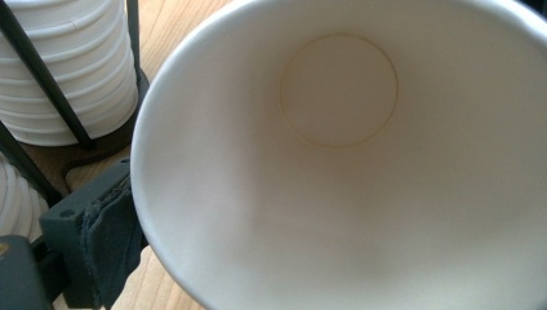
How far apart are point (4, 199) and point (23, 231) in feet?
0.073

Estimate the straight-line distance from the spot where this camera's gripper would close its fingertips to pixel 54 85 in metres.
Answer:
0.118

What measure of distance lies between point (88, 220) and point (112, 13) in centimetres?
12.8

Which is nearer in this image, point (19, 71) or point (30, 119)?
point (19, 71)

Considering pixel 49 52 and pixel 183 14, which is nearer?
pixel 49 52

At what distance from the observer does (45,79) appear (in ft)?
0.404

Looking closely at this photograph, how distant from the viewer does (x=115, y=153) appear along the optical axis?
192mm

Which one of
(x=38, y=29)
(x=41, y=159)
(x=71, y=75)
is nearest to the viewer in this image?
(x=38, y=29)

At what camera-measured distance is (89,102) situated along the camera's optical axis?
0.157m

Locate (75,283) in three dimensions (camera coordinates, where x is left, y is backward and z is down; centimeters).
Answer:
(3.6, -5.0, 2.3)

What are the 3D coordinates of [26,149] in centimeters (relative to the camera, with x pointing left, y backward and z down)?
(15.0, -16.8, -0.4)

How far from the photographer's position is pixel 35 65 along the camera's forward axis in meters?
0.115

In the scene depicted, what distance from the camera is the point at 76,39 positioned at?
124 mm

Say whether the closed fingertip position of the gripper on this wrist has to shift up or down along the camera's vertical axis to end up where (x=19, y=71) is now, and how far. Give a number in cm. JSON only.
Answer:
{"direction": "up", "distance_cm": 3.9}

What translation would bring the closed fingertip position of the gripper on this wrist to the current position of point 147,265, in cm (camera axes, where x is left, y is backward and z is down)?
(8.7, -5.8, 6.5)

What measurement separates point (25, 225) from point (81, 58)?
8.2 cm

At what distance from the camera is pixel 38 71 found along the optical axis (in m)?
0.118

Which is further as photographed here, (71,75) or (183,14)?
(183,14)

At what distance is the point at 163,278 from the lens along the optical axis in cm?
16.8

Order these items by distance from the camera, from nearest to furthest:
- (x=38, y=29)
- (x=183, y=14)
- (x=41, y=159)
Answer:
1. (x=38, y=29)
2. (x=41, y=159)
3. (x=183, y=14)

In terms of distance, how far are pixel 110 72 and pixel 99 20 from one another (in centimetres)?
3.3

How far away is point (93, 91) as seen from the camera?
153 mm

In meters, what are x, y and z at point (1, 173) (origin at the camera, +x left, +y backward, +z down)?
(0.112, -0.114, 0.008)

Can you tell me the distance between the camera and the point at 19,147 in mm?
120

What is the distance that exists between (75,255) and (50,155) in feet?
0.528

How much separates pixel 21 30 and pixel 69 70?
30mm
